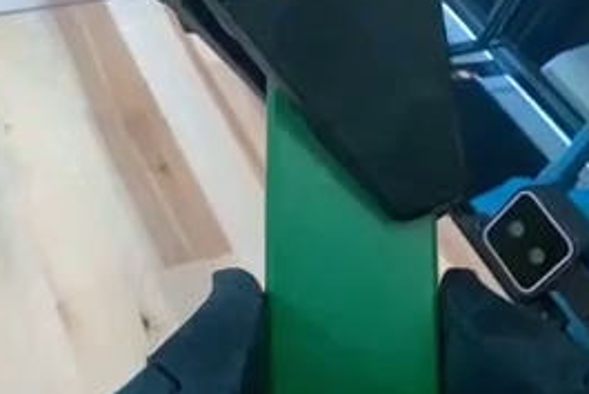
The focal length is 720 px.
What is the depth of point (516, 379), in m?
0.070
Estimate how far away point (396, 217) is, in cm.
9.5
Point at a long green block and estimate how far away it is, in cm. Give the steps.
Position in the image: (352, 263)
Endpoints: (267, 299), (434, 299)
Size in the image = 434 − 267 = 167 px
True size ≈ 2.2 cm
Depth = focal length × true size / size in the image = 720 × 2.2 / 167 = 9.5 cm
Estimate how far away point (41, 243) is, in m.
0.323
